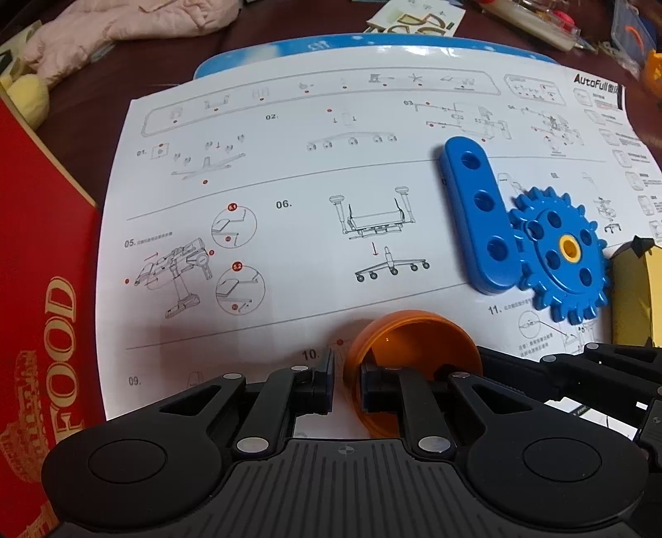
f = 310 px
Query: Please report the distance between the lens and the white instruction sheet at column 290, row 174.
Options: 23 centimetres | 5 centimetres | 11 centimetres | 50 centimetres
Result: 23 centimetres
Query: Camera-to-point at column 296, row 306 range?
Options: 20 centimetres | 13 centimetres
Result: 20 centimetres
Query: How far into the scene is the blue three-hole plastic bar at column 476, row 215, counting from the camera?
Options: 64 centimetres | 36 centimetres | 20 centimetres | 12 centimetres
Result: 20 centimetres
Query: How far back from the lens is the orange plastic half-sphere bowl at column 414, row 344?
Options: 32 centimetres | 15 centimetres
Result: 15 centimetres
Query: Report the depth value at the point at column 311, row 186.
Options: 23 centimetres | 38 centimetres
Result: 23 centimetres
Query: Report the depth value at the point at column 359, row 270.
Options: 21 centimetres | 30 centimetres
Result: 21 centimetres
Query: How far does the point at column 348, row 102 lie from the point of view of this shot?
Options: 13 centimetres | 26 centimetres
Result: 26 centimetres
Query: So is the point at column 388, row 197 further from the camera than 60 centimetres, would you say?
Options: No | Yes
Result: No
